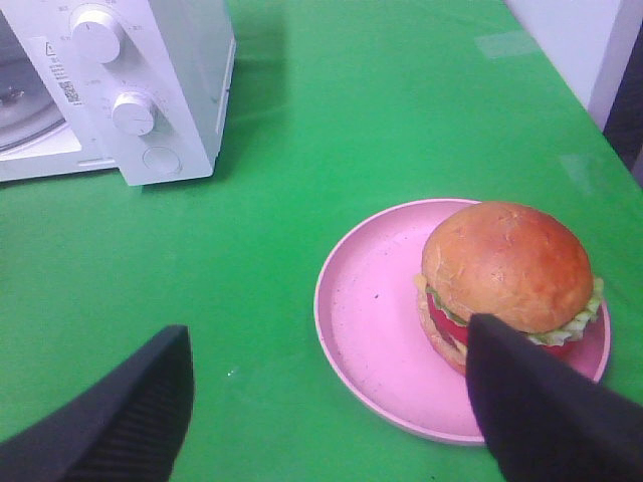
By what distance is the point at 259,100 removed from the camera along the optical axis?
2.102 feet

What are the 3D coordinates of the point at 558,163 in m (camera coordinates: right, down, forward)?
(0.240, -0.060, 0.513)

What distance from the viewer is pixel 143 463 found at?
97mm

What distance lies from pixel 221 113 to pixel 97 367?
52.4 cm

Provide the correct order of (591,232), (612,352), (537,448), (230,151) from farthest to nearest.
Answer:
(230,151), (591,232), (612,352), (537,448)

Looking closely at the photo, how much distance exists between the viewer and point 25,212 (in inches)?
21.52

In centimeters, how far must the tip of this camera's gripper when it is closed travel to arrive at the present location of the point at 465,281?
21.8

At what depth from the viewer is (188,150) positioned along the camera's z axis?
50.0 centimetres

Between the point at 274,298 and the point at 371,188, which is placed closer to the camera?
the point at 274,298

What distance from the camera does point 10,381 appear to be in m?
0.41

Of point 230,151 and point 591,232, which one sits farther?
point 230,151

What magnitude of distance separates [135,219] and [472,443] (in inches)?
14.89

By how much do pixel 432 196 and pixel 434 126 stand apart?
113 millimetres

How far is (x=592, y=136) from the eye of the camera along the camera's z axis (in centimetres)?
53.5

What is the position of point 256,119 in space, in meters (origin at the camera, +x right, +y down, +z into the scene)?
(-0.079, -0.126, 0.613)

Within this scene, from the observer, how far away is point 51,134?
0.57m

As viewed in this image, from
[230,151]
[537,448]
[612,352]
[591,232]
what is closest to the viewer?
[537,448]

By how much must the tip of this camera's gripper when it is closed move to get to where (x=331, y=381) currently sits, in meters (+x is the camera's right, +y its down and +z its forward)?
(0.007, 0.088, 0.258)

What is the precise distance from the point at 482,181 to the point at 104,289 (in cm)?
37.7

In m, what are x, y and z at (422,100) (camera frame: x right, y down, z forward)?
(0.122, -0.147, 0.607)

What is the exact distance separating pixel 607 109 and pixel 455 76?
175 mm

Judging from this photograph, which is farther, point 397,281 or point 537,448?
point 397,281

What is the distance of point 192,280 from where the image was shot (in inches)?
18.05

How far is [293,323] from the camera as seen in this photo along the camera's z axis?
0.41 metres

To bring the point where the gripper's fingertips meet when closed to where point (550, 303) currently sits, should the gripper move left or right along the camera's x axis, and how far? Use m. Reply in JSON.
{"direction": "right", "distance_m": 0.134}

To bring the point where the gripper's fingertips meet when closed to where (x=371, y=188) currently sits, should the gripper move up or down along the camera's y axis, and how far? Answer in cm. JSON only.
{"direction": "up", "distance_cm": 6.7}

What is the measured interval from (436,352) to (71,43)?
0.38 metres
